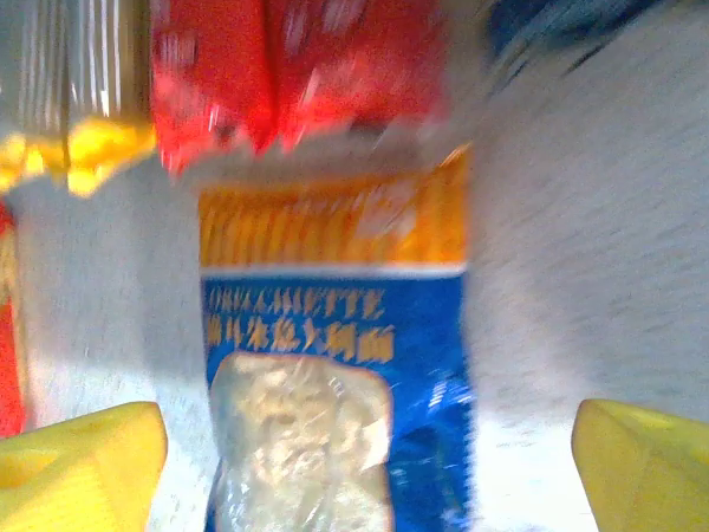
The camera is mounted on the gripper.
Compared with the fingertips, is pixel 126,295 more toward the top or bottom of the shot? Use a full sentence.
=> Pixel 126,295 is closer to the top edge than the fingertips.
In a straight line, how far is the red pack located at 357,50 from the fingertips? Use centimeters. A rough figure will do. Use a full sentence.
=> Right now, the red pack located at 357,50 is 13 cm from the gripper tips.
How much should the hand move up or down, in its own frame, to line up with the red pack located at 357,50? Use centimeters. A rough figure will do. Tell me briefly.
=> Move the gripper 6 cm up.
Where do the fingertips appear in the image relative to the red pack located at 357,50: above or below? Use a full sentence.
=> In the image, the fingertips are below the red pack located at 357,50.
